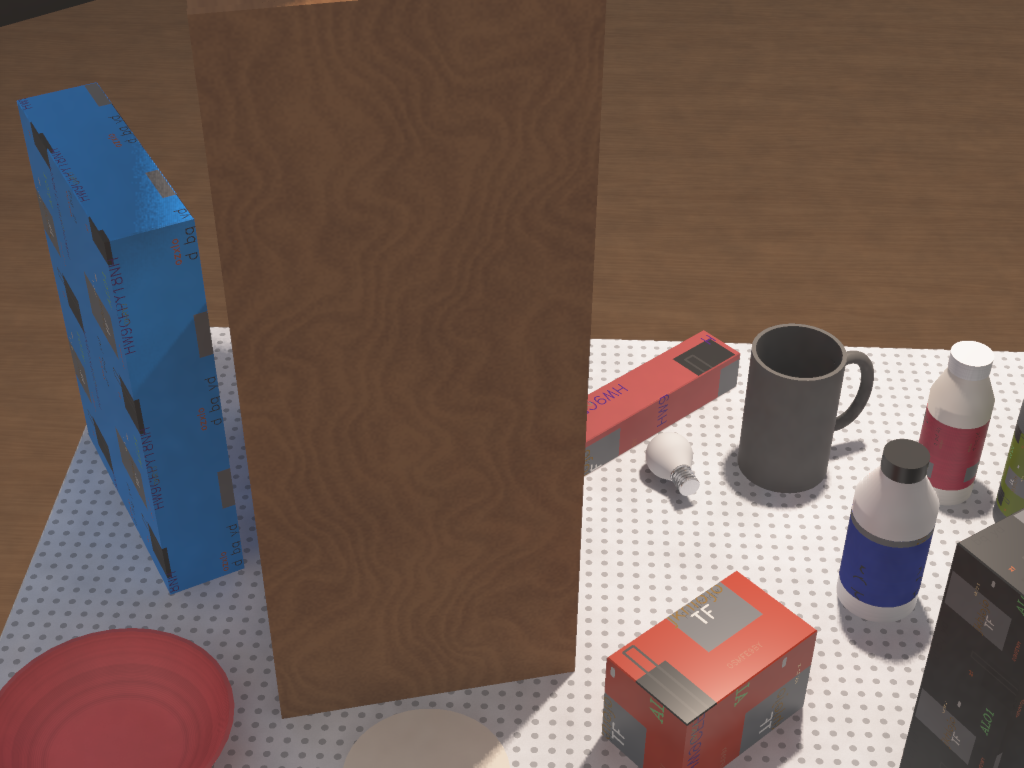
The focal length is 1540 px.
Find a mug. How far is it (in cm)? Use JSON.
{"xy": [795, 406], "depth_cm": 111.2}
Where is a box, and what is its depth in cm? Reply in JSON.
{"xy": [136, 330], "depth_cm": 94.0}
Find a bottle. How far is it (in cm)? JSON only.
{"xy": [889, 535], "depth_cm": 101.2}
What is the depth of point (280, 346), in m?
0.813
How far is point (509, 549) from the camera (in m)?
0.943
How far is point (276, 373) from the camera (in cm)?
82.3
